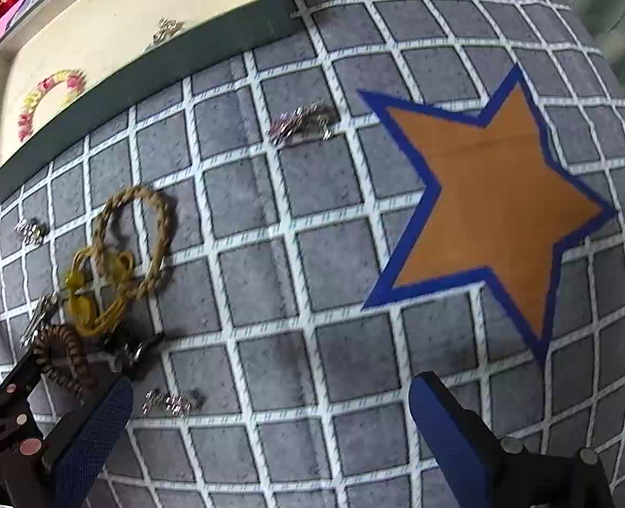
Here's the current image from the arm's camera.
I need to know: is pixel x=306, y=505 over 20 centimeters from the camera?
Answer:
no
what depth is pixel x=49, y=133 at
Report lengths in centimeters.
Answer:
14.6 centimeters
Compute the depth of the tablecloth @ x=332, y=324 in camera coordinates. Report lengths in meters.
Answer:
0.144 meters
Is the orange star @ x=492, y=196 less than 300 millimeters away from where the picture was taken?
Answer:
yes
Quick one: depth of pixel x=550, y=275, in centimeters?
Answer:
13.4 centimeters
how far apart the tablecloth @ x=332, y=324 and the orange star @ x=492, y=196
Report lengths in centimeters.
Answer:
9.9 centimeters
